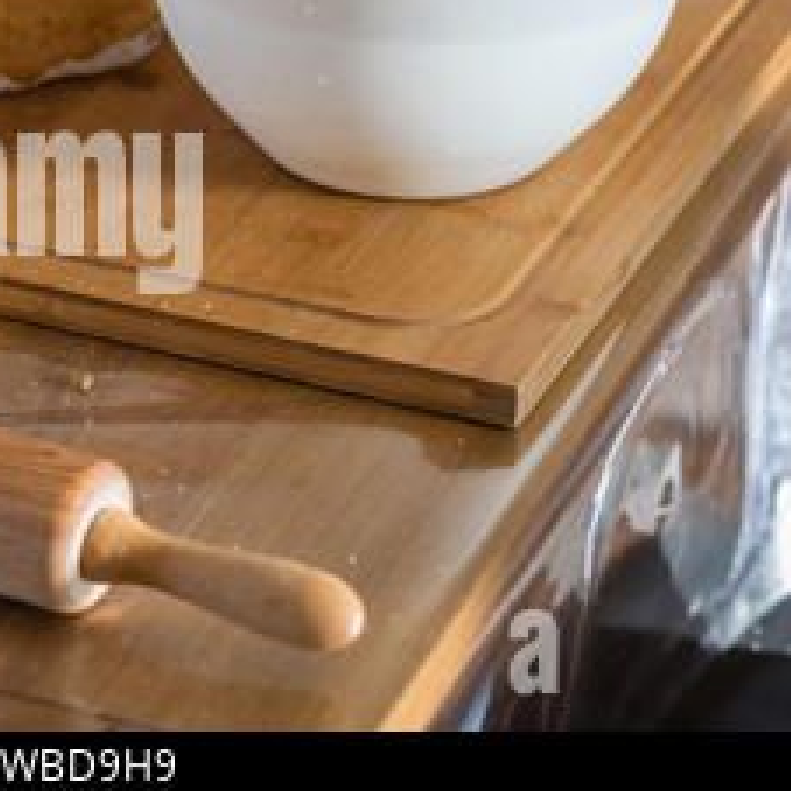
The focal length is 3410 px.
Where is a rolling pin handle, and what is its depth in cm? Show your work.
Location: (225, 582)
Endpoints: (85, 537), (362, 624)
Size in pixels = √((362 - 85)² + (624 - 537)²) = 290 px
Real size ≈ 9.9 cm
Depth = focal length · real size / size in pixels = 3410 · 9.9 / 290 = 116.4 cm
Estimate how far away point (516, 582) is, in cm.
125.2
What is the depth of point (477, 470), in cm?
129.4
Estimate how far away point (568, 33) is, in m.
1.38
